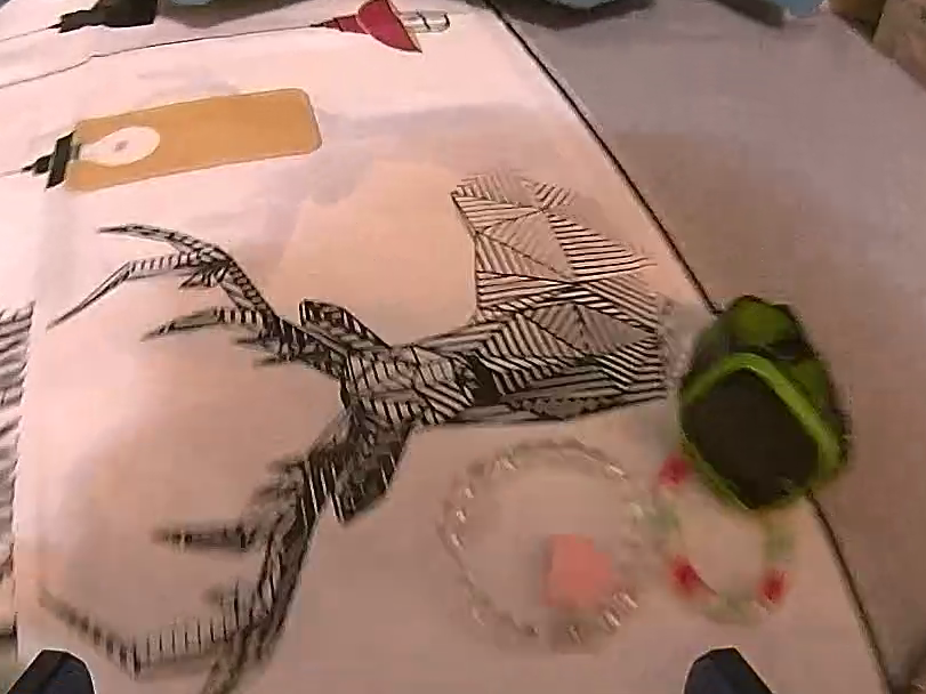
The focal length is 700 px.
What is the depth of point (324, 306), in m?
0.230
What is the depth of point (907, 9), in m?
0.372
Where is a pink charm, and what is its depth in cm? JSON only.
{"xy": [579, 574], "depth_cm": 18.4}
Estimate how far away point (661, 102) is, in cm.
31.6
